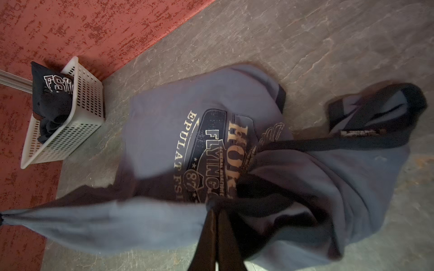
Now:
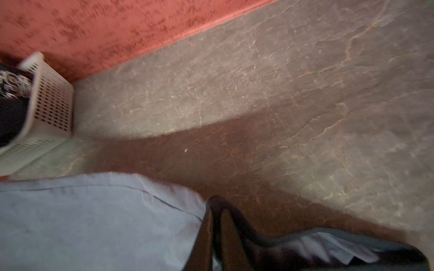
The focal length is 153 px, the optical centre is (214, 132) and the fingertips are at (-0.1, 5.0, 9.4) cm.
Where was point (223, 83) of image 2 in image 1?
[221, 49]
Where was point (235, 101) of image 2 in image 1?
[233, 61]
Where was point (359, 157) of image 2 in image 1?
[346, 81]
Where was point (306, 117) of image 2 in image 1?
[295, 58]
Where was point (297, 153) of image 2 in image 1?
[289, 90]
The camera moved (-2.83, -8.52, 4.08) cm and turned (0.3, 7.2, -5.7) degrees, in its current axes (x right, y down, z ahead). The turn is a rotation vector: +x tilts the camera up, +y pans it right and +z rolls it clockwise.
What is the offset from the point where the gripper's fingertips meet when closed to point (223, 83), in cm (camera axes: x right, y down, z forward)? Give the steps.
Match in image 1: (221, 49)
Lens distortion: small, but non-square pixels can throw off triangulation
Estimated depth ≈ 32.0 cm
Right of the camera ≈ 1.9 cm
Down from the camera ≈ -9.5 cm
From the fingertips = (right, down, depth) − fingertips = (1.9, -9.5, 32.0) − (-0.1, 5.0, 9.4) = (2.0, -14.5, 22.6) cm
Is that point where the fingertips would close? no
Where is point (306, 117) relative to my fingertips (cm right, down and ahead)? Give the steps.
Match in image 1: (295, 58)
Lens distortion: small, but non-square pixels can throw off triangulation
Estimated depth ≈ 24.8 cm
Right of the camera ≈ 15.0 cm
Down from the camera ≈ -2.3 cm
From the fingertips = (right, down, depth) − fingertips = (15.0, -2.3, 24.8) − (-0.1, 5.0, 9.4) = (15.1, -7.3, 15.4) cm
Is that point where the fingertips would close? no
